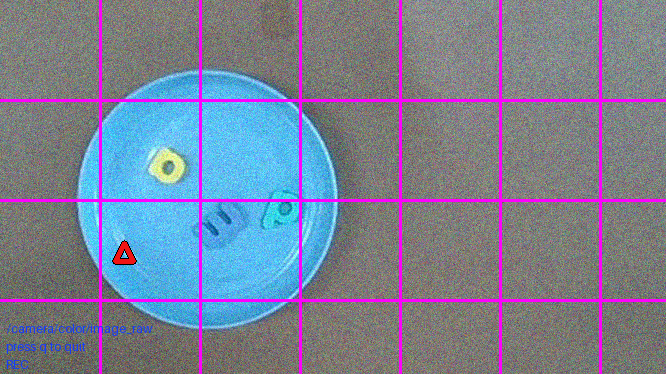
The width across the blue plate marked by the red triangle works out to 199 mm.
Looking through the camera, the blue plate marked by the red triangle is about 555 mm away.
